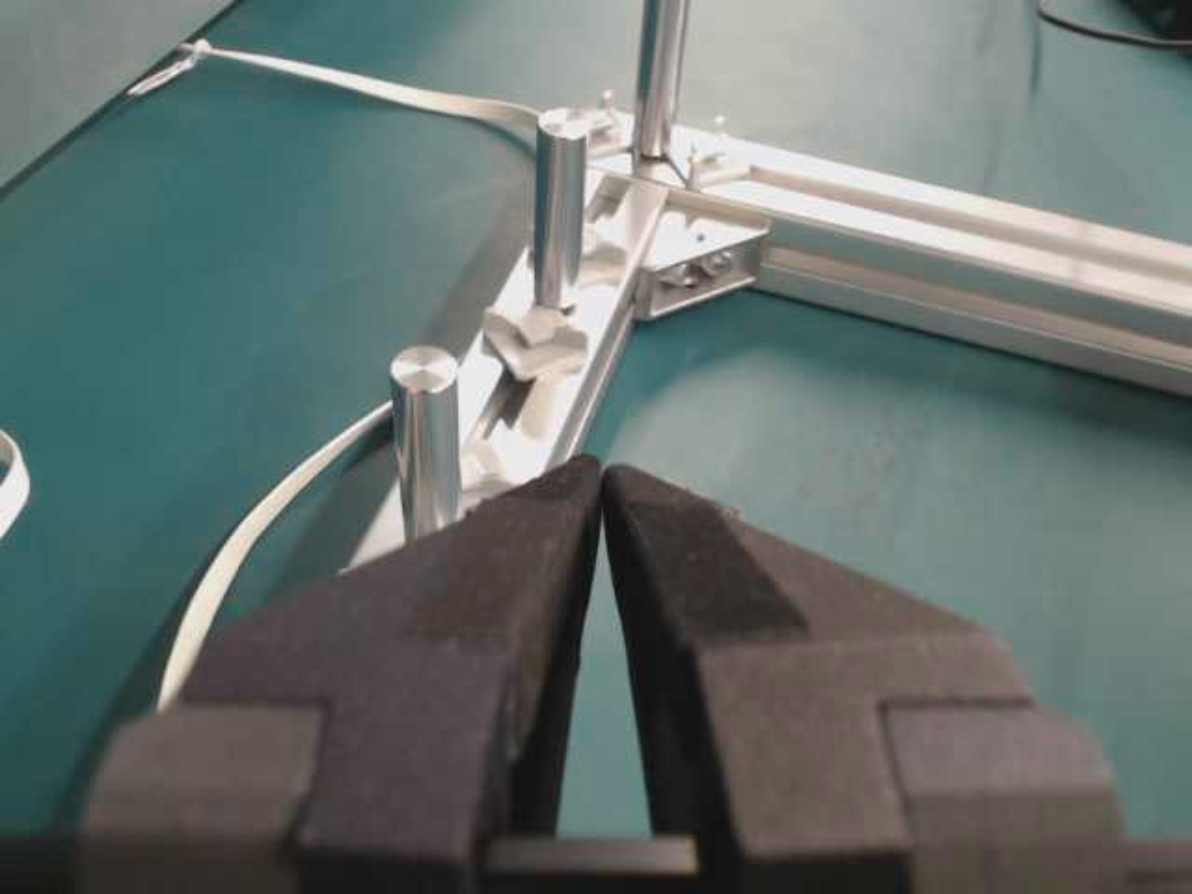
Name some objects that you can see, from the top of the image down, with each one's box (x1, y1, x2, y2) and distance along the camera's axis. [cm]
- silver metal cylinder: [633, 0, 689, 158], 34.0 cm
- white flat strap: [130, 41, 540, 130], 41.0 cm
- silver metal cylinder: [535, 110, 590, 309], 25.0 cm
- silver metal cylinder: [389, 346, 462, 540], 19.8 cm
- white flat strap: [158, 404, 391, 710], 26.3 cm

